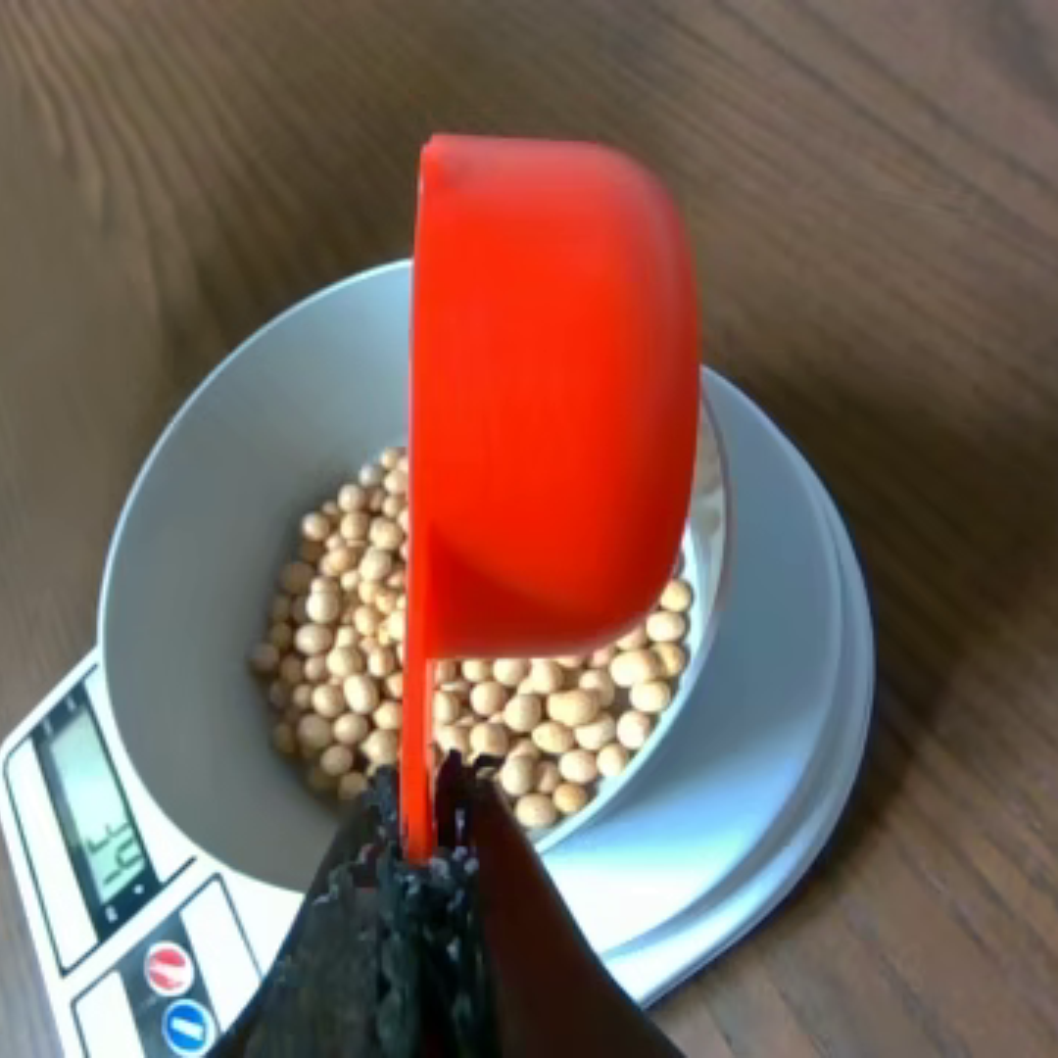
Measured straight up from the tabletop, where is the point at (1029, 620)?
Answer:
0 mm.
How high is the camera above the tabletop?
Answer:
218 mm.
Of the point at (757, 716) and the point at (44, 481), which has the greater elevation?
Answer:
The point at (757, 716).
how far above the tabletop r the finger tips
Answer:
127 mm.
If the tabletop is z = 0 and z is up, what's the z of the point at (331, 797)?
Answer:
47 mm.
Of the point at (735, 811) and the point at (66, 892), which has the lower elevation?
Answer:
The point at (66, 892).
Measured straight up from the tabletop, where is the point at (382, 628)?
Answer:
50 mm.
